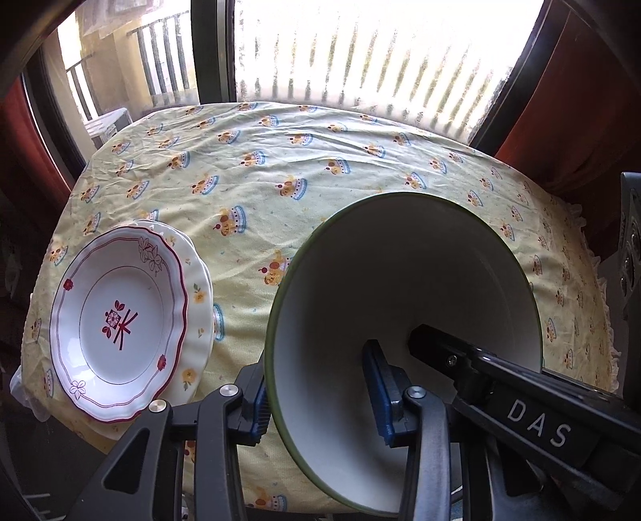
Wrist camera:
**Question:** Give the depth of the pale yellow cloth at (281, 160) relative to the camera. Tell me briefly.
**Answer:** 30.7 centimetres from the camera.

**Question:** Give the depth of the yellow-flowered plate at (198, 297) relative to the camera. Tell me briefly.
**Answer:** 17.7 centimetres from the camera.

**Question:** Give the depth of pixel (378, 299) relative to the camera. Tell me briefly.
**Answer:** 12.4 centimetres from the camera.

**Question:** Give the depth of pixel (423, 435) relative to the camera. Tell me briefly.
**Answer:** 5.6 centimetres from the camera.

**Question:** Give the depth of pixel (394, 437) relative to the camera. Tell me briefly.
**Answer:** 6.3 centimetres from the camera.

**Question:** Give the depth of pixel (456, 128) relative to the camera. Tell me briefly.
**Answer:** 170.4 centimetres from the camera.

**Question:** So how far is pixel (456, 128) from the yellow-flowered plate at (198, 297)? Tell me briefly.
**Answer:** roughly 245.3 centimetres

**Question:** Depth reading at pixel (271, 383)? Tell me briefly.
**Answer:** Estimated at 6.7 centimetres.

